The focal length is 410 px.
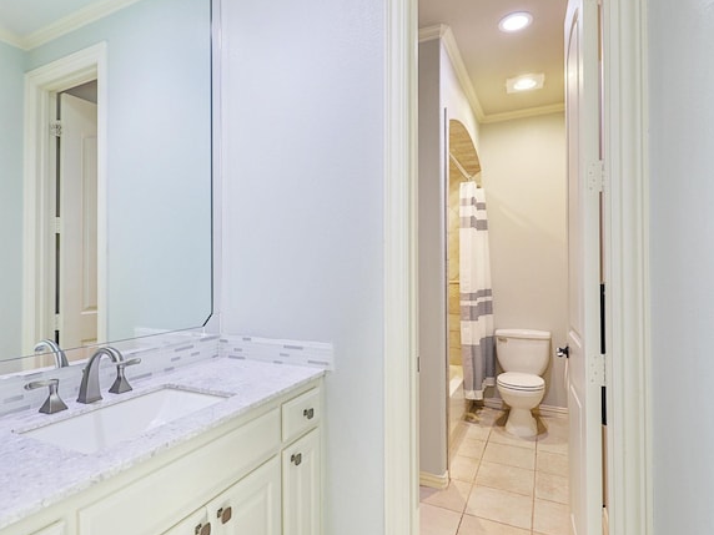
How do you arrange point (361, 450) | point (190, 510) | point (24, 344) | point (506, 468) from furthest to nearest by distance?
point (506, 468) > point (361, 450) > point (24, 344) > point (190, 510)

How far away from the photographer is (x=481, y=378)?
3341 millimetres

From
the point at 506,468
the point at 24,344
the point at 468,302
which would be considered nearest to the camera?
the point at 24,344

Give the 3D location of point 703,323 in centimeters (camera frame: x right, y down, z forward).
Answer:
(66, 11, 79)

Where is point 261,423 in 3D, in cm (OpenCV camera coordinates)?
(-28, 45, 117)

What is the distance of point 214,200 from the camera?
171 cm

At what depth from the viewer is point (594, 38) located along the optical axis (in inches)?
50.9

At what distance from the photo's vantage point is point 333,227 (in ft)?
4.93

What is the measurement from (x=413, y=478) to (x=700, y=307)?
998mm

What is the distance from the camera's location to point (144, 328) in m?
1.45

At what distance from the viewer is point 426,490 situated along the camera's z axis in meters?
2.32

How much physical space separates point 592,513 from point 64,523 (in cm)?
142

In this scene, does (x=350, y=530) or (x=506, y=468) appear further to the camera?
(x=506, y=468)

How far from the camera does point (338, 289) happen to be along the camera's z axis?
149 centimetres

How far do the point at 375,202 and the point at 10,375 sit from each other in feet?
3.83

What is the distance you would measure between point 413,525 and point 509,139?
3.31 meters

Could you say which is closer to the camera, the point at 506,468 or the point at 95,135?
the point at 95,135

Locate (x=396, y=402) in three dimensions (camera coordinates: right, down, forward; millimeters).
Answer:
(132, 455, 1372)

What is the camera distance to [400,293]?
1371 mm

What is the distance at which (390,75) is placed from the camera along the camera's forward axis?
140 cm

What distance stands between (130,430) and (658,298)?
1514mm

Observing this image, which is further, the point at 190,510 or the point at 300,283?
the point at 300,283

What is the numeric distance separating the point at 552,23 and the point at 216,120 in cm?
199
